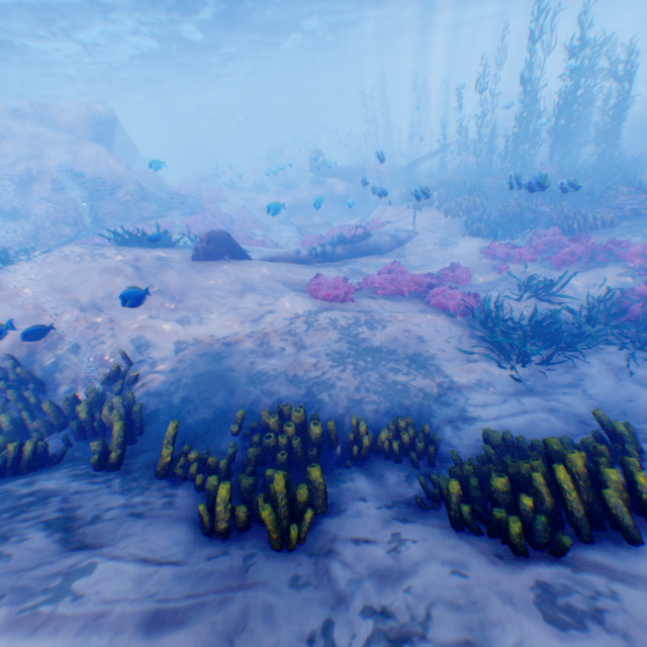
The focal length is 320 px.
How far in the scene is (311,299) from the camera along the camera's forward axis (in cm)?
923

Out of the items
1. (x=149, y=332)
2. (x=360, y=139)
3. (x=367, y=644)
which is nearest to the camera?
(x=367, y=644)

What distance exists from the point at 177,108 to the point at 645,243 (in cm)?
8464

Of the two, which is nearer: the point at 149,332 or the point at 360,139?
the point at 149,332

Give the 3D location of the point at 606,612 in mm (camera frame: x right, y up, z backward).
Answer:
(1800, -1838, -2061)

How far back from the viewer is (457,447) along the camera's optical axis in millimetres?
5316

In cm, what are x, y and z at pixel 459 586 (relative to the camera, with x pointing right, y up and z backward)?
(99, -192, -235)

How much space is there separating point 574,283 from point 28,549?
482 inches

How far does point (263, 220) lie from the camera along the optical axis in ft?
84.6

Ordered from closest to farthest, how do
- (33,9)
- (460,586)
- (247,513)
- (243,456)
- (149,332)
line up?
(460,586), (247,513), (243,456), (149,332), (33,9)

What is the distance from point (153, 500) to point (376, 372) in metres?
4.66

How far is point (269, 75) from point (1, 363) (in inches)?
2253

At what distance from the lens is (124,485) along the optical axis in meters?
3.78

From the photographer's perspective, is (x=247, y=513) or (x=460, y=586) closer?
(x=460, y=586)

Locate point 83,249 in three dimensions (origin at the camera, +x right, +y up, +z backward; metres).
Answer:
(-6.71, 2.08, -9.04)

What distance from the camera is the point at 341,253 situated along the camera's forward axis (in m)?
13.0

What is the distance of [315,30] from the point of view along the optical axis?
3053 cm

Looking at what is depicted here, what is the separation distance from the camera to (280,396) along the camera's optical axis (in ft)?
20.5

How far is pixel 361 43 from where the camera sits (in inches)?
1540

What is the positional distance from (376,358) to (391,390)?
1022 millimetres

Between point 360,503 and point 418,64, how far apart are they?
8439 cm

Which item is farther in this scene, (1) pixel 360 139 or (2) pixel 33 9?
(1) pixel 360 139

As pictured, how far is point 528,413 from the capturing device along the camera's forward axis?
5996mm
